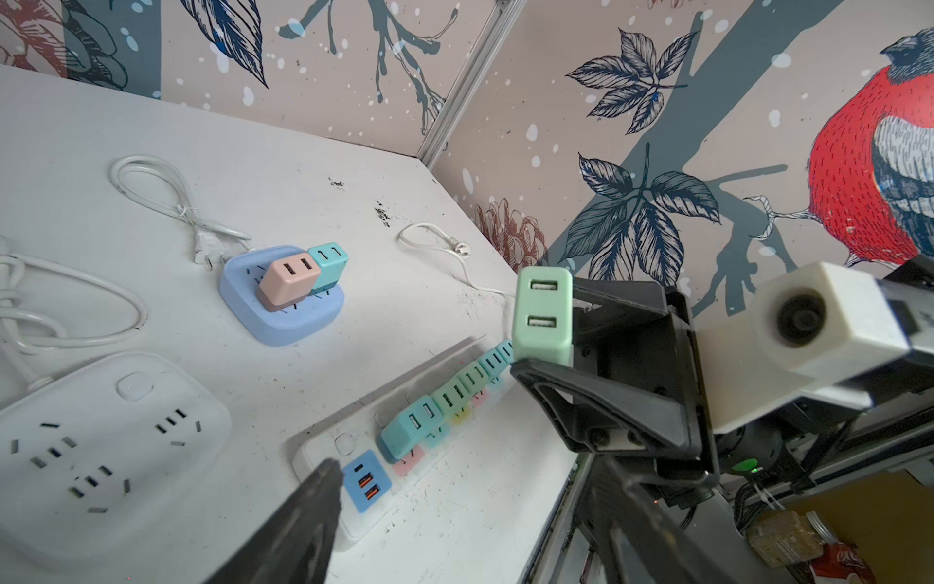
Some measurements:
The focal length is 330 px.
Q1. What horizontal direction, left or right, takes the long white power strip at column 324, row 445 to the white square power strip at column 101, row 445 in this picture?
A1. Left

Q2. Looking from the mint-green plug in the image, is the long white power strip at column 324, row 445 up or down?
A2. Down

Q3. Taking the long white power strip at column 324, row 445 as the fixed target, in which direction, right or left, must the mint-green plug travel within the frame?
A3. Left

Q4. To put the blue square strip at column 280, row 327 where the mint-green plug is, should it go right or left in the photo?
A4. Right

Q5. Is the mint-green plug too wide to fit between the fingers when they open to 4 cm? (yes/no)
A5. No

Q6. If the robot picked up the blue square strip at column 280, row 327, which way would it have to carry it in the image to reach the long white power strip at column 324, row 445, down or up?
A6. Down

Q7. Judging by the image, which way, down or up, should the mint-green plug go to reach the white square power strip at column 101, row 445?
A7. Down

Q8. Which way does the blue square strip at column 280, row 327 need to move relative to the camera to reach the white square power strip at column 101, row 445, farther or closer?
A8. Closer

